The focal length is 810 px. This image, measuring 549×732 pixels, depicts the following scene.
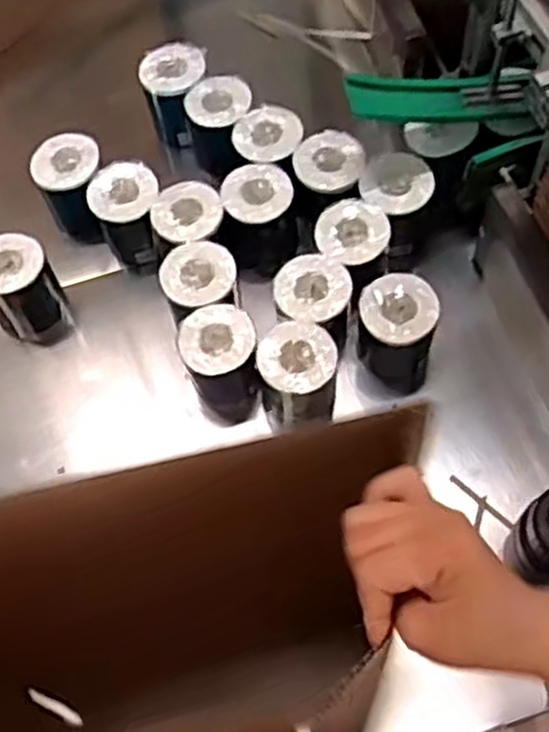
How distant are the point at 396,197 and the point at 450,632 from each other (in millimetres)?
728

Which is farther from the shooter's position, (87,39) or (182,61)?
(87,39)

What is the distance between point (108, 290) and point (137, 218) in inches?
5.58

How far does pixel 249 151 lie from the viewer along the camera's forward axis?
106.2 centimetres

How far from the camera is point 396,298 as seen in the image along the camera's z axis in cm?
96.6

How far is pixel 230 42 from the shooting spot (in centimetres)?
166.8

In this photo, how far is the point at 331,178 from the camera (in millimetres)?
1047

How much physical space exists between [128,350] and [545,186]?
22.39 inches

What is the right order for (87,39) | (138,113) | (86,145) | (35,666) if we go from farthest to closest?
(87,39), (138,113), (86,145), (35,666)

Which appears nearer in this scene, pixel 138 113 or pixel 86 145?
pixel 86 145

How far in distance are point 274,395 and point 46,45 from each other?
30.15 inches

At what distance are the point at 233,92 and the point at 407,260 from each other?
1.078 ft

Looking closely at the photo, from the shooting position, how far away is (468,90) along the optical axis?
3.256 feet

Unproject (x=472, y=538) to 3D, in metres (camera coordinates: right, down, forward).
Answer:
(0.097, 0.085, 0.391)

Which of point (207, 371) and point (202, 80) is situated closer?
point (207, 371)

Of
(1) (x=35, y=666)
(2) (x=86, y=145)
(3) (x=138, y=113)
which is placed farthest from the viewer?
(3) (x=138, y=113)

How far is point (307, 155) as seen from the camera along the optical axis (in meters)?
1.057

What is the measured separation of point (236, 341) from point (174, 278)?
11.5 centimetres

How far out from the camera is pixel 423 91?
3.291 ft

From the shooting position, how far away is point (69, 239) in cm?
118.5

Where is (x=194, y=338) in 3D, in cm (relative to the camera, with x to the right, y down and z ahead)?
(-9.6, -3.2, 97.2)

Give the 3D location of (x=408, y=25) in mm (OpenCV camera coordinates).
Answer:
(175, -444, 1094)

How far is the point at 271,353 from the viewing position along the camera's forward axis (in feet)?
3.112
